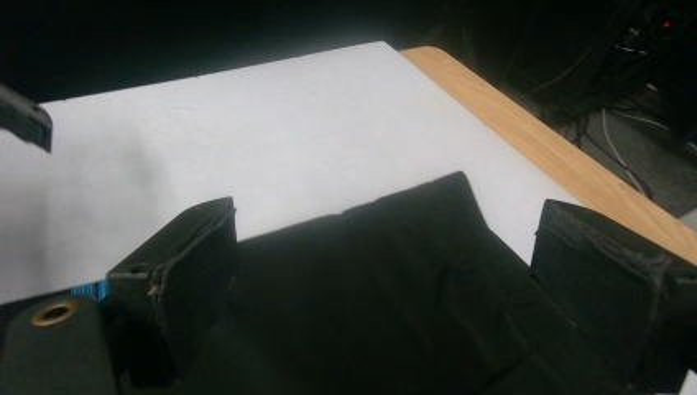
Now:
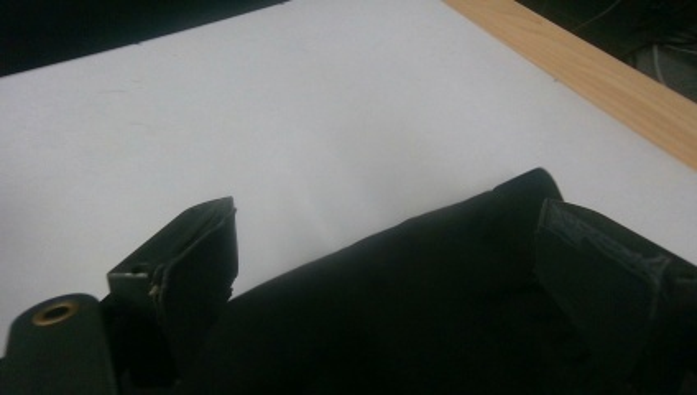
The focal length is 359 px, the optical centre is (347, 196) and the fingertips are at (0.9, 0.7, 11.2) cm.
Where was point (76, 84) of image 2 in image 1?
[156, 101]
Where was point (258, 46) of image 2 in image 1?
[284, 85]
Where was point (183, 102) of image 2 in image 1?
[232, 119]
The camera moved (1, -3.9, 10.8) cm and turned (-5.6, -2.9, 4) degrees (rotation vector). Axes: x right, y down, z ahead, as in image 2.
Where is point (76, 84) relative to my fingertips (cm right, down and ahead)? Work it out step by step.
Match in image 1: (156, 101)
Lens distortion: small
Corrected for the turn = (156, 101) rotated by (5.6, 2.9, -4) degrees = (166, 79)
Disparity in x = 166 - 76 = 90 px
Pixels from centre = 166 - 347 = -181 px
Depth = (focal length × move right - pixels from centre × move ahead) / disparity = (359 × 1 - (-181) × 10.8) / 90 = (359 - (-1954.8)) / 90 = 2313.8 / 90 = 25.7 cm
Right of the camera ≈ -19.7 cm
Down from the camera ≈ -8.1 cm
Offset = (right, down, depth) - fingertips = (-19.7, -8.1, 25.7) - (0.9, 0.7, 11.2) = (-20.6, -8.8, 14.5) cm
Would the fingertips close on that exact spot? no
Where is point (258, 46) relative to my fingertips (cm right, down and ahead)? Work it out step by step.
Match in image 1: (284, 85)
Lens distortion: small
Corrected for the turn = (284, 85) rotated by (5.6, 2.9, -4) degrees = (292, 51)
Disparity in x = 292 - 258 = 34 px
Pixels from centre = 292 - 347 = -55 px
Depth = (focal length × move right - pixels from centre × move ahead) / disparity = (359 × 1 - (-55) × 10.8) / 34 = (359 - (-594)) / 34 = 953 / 34 = 28.0 cm
Right of the camera = (x - centre x) × depth / focal length = (258 - 347) × 28.0 / 359 = -6.9 cm
Down from the camera = (y - centre y) × depth / focal length = (46 - 196) × 28.0 / 359 = -11.7 cm
Offset = (right, down, depth) - fingertips = (-6.9, -11.7, 28.0) - (0.9, 0.7, 11.2) = (-7.8, -12.4, 16.8) cm
Would the fingertips close on that exact spot? no
